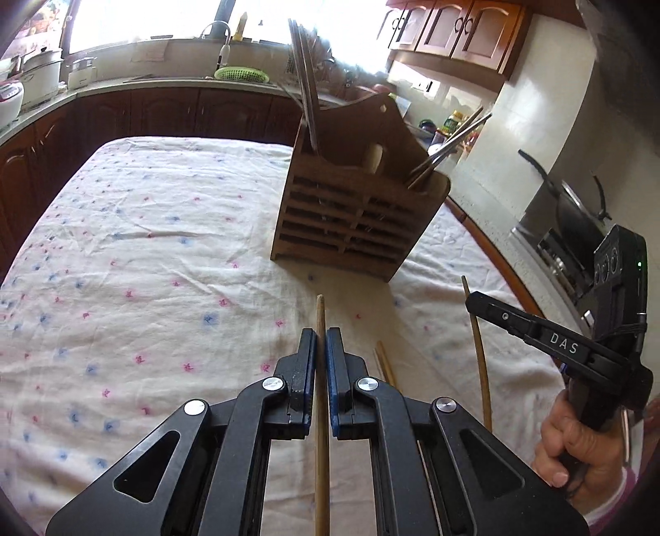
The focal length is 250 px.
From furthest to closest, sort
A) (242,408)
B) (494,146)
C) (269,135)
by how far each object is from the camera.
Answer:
(269,135) → (494,146) → (242,408)

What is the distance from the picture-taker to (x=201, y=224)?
26.0 cm

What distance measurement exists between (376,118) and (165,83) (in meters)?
1.14

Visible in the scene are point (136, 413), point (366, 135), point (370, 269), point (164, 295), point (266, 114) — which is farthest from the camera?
point (266, 114)

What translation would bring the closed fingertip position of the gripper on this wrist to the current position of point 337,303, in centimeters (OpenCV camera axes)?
(1.9, -0.4, 11.2)

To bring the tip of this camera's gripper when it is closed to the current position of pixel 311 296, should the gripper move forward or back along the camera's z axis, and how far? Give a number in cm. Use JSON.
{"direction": "forward", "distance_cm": 10.8}

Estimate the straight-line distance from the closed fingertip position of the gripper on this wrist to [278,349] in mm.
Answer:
72

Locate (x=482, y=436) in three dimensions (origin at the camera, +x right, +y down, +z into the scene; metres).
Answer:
(0.043, 0.043, 0.045)

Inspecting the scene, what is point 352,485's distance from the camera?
12.7 centimetres

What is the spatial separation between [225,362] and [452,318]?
25.8 cm

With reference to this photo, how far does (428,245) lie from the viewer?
15.02 inches

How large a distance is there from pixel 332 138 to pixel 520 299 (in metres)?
0.46

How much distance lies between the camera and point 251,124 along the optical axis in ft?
3.44

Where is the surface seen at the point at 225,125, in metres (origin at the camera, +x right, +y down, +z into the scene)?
(-0.437, -0.689, 1.017)

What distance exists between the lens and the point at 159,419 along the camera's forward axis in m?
0.12

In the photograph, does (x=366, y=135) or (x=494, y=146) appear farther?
(x=494, y=146)

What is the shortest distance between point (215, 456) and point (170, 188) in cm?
33.5

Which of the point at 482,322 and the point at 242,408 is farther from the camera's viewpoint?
the point at 482,322

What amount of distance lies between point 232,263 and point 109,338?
136 mm

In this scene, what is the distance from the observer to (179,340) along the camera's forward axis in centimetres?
16.6

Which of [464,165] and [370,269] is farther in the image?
[464,165]

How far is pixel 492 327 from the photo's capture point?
0.29 meters

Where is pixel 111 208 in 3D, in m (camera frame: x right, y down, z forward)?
(-0.254, -0.077, 0.230)

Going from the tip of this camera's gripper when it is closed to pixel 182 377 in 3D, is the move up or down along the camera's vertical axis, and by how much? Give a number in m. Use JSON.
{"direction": "down", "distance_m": 0.039}

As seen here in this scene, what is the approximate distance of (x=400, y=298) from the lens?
27.5 centimetres

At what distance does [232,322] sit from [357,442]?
0.13 m

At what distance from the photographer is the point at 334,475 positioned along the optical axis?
5.13 inches
